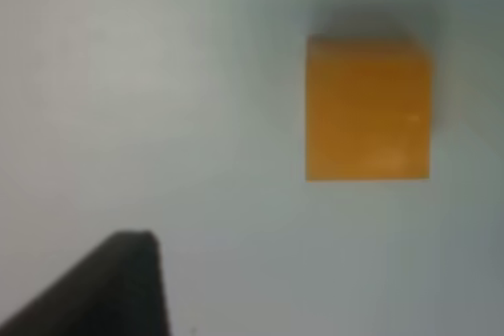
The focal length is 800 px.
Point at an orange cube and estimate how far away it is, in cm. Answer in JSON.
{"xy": [366, 110], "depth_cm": 24.8}
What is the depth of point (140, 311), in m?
0.108
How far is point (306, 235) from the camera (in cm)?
29.6
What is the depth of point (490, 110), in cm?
29.4
